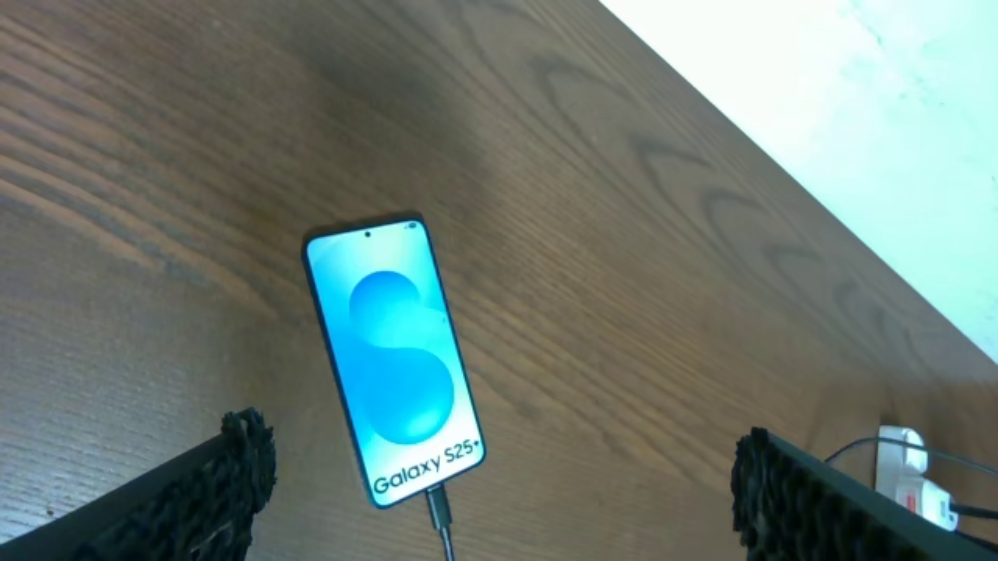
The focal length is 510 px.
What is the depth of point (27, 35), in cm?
23.2
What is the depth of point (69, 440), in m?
0.221
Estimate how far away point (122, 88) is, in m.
0.248
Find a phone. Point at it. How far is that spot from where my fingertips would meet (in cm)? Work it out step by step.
Where the fingertips would meet: pixel (498, 460), depth ~ 9.5 cm
Phone: pixel (376, 285), depth ~ 29.2 cm
Ahead = object depth - fingertip depth = 29.2 - 9.5 = 19.7 cm
Right of the fingertips ~ -7.2 cm
Down from the fingertips ~ -3.1 cm
Distance = sqrt(ahead**2 + right**2 + down**2) = sqrt(19.7**2 + (-7.2)**2 + (-3.1)**2) = 21.2 cm
